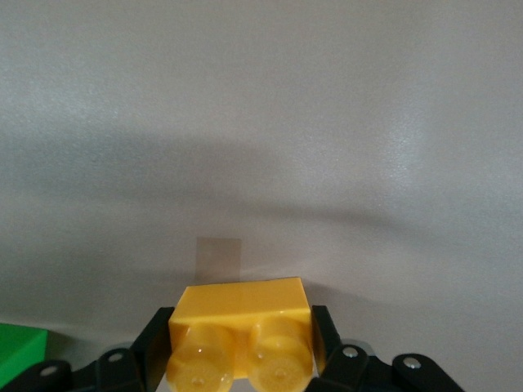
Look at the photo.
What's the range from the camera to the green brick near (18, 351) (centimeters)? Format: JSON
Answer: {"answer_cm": 16.3}
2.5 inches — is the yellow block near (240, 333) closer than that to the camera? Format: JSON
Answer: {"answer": false}
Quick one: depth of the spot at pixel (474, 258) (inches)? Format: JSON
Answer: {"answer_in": 7.2}
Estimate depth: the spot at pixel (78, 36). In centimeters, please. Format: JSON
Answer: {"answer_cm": 16.0}
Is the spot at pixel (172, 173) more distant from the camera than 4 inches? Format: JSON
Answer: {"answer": true}
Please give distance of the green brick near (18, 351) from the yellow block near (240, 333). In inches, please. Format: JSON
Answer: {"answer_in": 4.7}
